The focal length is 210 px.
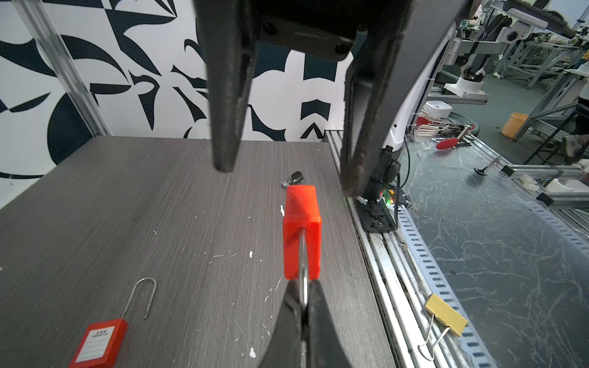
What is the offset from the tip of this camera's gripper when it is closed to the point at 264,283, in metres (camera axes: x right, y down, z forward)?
(-0.061, 0.115, 0.245)

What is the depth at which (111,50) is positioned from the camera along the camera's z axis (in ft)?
1.800

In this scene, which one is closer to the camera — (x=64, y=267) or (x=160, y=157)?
(x=64, y=267)

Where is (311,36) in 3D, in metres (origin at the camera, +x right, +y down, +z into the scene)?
(0.005, -0.071, 0.113)

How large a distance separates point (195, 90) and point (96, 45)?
24.6 cm

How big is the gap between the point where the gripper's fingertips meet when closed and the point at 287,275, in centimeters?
2.6

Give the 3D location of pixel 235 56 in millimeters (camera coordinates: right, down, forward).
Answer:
(-22, -36, 66)

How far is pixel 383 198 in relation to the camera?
0.493m

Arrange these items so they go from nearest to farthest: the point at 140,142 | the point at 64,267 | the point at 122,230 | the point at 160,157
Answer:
the point at 64,267
the point at 122,230
the point at 160,157
the point at 140,142

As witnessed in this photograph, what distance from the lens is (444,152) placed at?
68.3cm

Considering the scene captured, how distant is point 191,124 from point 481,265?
83.5 cm

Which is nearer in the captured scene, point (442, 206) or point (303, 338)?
point (303, 338)

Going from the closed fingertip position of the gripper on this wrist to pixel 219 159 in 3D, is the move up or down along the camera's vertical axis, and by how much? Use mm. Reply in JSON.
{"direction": "up", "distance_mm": 56}

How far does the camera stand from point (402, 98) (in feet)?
0.246

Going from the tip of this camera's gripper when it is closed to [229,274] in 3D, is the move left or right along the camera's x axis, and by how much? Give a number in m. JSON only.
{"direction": "left", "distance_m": 0.123}

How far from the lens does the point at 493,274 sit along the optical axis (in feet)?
1.246

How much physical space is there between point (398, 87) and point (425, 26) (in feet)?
0.066

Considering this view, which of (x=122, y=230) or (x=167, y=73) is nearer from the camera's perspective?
(x=122, y=230)

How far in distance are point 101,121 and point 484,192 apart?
3.730 ft

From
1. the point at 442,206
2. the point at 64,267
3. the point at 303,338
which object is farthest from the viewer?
the point at 442,206

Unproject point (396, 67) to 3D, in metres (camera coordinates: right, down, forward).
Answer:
(0.033, -0.036, 0.073)

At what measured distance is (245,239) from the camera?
15.65 inches

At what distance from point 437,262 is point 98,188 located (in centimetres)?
73.5

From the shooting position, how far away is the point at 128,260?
351 mm

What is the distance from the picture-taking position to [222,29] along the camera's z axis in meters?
0.063

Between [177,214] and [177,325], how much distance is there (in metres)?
0.204

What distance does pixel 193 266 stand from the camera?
0.353 meters
